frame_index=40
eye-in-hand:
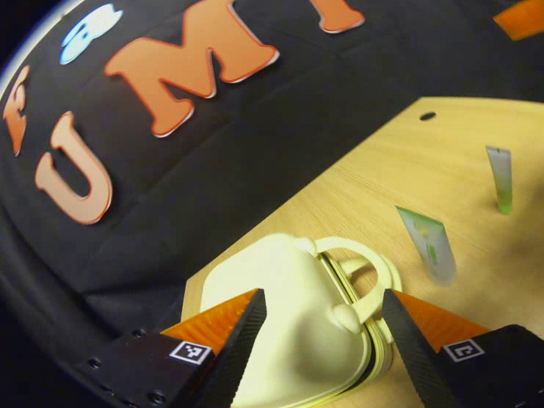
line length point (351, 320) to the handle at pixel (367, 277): 16.9 centimeters.
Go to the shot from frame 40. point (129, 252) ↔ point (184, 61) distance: 66.4 centimeters.
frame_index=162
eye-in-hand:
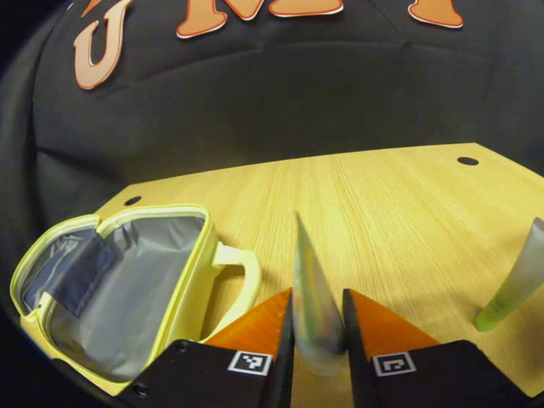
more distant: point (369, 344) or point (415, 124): Point (415, 124).
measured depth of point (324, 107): 48.1 centimeters.
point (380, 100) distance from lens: 45.4 centimeters.
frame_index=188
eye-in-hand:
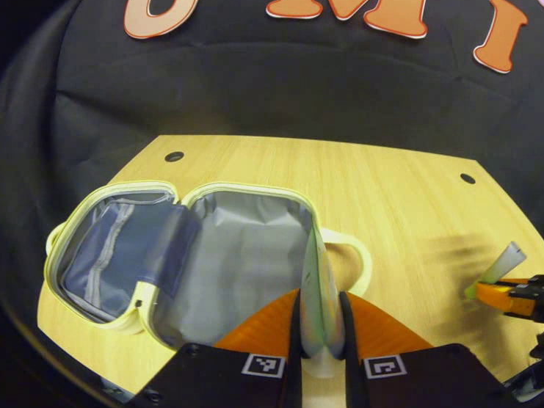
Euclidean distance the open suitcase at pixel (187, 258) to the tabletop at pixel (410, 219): 42.3 centimeters.
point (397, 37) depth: 35.7 centimeters.
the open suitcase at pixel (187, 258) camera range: 34.1 centimeters.
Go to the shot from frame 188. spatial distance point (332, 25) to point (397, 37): 15.9 centimeters.
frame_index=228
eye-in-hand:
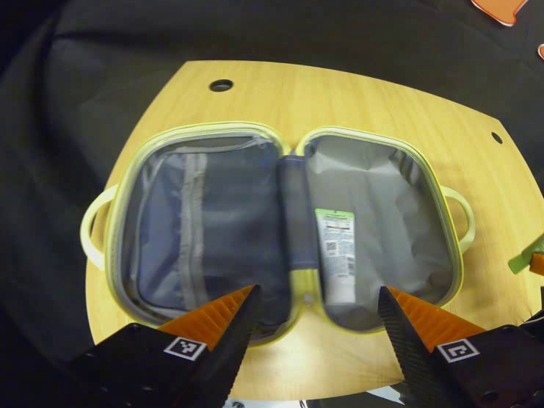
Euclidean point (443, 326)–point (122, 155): 47.0 centimeters.
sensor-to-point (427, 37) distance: 31.7 centimeters.
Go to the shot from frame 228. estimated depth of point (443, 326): 7.7 centimeters.
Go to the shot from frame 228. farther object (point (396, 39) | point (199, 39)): Point (199, 39).
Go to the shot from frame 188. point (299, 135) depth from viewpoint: 63.6 centimeters.
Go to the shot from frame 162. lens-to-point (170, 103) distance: 49.3 centimeters.
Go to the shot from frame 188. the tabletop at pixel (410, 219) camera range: 41.5 centimeters.
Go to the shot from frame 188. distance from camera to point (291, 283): 31.3 centimeters.
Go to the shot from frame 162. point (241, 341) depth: 8.4 centimeters.
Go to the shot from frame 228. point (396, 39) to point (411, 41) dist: 3.8 centimeters.
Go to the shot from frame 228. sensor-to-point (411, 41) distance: 34.6 centimeters.
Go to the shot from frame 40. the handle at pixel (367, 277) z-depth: 34.6 centimeters.
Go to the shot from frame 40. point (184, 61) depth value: 45.3 centimeters.
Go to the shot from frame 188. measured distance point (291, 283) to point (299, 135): 47.7 centimeters.
